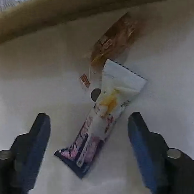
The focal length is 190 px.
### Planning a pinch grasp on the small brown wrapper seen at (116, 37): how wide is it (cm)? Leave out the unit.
1.9

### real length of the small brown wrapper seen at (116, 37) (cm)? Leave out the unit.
5.0

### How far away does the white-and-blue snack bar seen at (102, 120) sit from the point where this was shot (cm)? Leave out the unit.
12.9

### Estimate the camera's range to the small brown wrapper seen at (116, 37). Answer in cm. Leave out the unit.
13.5

